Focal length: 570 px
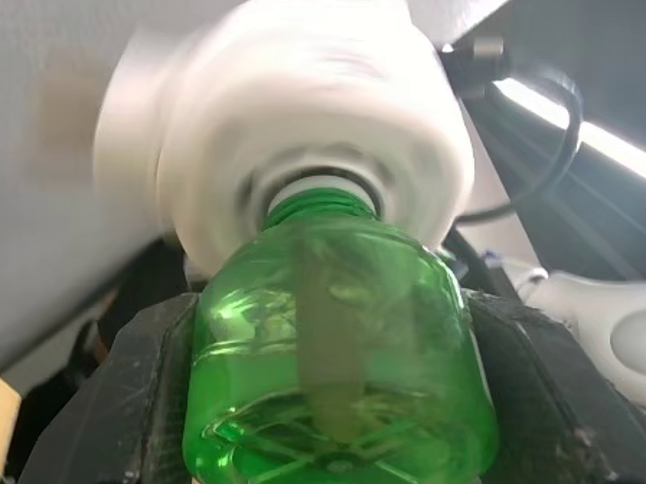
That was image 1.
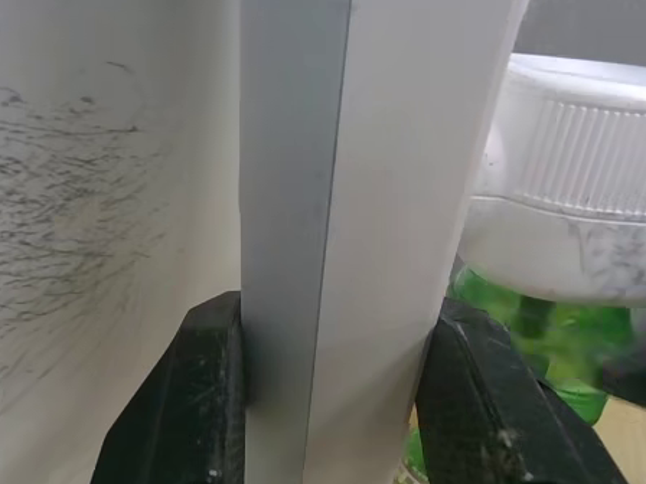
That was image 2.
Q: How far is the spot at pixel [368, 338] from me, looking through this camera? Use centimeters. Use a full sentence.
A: The distance between the lens and the spot at pixel [368, 338] is 7.6 centimetres.
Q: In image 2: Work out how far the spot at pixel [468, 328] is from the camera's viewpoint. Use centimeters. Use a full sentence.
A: The depth of the spot at pixel [468, 328] is 7.9 centimetres.
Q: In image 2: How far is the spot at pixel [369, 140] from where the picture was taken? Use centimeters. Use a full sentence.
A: Along the camera's viewing axis, the spot at pixel [369, 140] is 6.4 centimetres out.
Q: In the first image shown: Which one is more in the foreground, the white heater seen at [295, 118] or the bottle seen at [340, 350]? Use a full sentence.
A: Between the white heater seen at [295, 118] and the bottle seen at [340, 350], the one more in the foreground is the bottle.
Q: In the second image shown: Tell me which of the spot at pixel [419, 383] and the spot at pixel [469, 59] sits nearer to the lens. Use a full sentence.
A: Depth-wise, of the spot at pixel [419, 383] and the spot at pixel [469, 59], the nearer is the spot at pixel [469, 59].
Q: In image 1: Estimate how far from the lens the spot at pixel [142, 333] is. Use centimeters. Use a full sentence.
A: From the lens, the spot at pixel [142, 333] is about 7.9 centimetres away.
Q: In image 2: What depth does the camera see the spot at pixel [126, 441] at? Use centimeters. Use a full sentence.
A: The camera depth at the spot at pixel [126, 441] is 6.2 centimetres.
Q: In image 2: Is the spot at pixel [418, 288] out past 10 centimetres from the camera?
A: no
